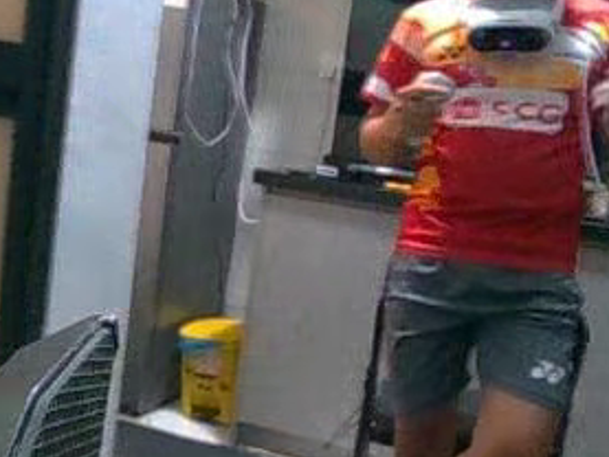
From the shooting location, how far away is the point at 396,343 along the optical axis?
1.42 metres

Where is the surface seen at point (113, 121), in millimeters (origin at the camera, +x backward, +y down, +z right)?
(-1144, -136, -243)

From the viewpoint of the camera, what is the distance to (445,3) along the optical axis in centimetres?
142.8

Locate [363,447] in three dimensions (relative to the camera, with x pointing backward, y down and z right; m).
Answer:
(-1.572, 0.384, 0.106)

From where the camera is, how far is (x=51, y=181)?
1039 mm

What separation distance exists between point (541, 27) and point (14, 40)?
750mm

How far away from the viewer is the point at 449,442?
1.41 m

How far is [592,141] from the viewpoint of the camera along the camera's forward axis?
4.426 ft

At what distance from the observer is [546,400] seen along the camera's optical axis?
126.7 centimetres

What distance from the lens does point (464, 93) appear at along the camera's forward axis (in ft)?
4.53

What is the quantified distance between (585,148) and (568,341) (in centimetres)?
29.2

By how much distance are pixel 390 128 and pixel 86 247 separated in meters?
0.54

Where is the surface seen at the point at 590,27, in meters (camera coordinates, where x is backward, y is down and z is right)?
(-1.344, -0.303, 0.432)

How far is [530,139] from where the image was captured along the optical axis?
4.392ft

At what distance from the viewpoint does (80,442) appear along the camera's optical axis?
95 mm

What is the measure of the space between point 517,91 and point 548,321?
349mm
